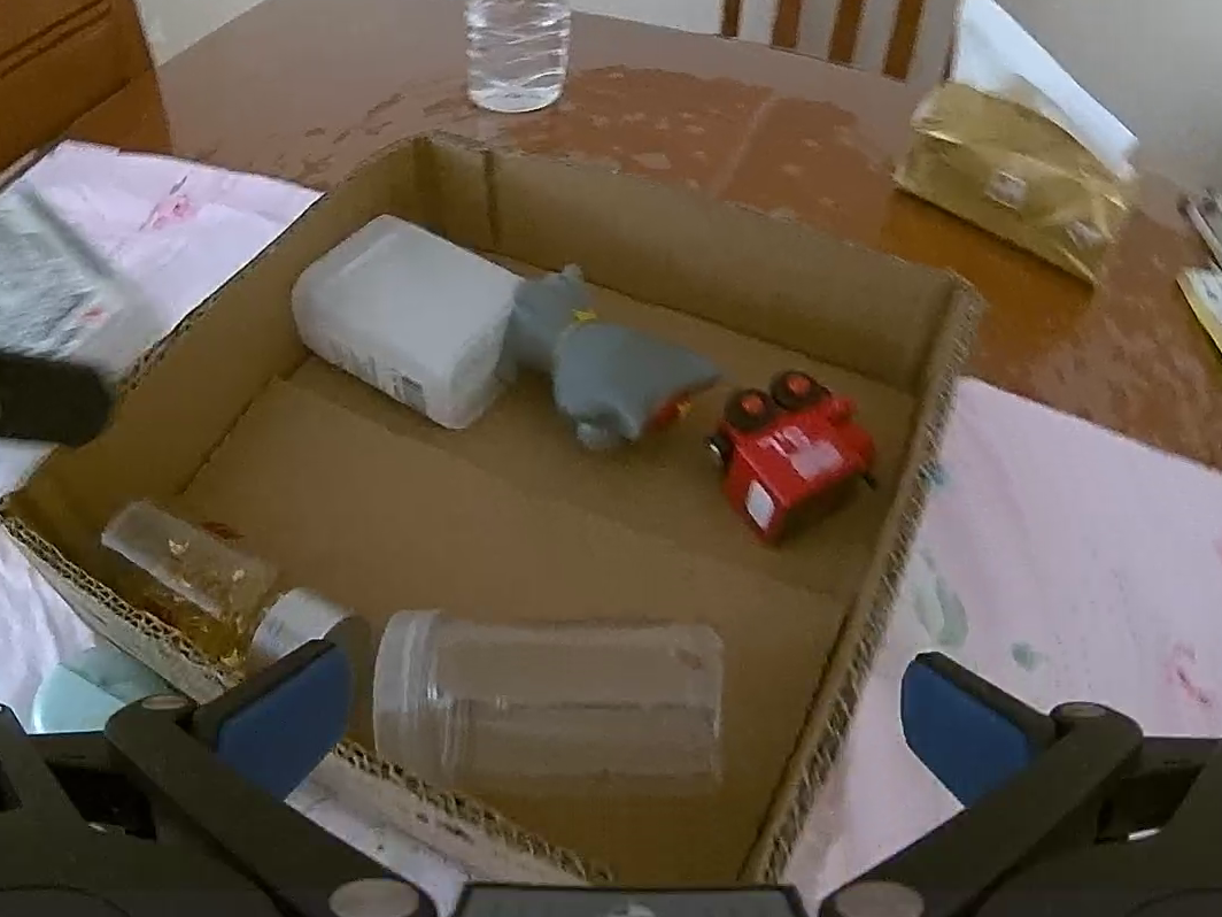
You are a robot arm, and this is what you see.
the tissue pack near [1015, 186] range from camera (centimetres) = 41.0
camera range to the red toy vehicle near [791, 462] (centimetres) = 27.9
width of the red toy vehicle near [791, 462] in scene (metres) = 0.055
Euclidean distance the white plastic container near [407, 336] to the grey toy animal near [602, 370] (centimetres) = 7.4
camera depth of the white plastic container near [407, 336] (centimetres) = 30.0
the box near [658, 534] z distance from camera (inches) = 11.6
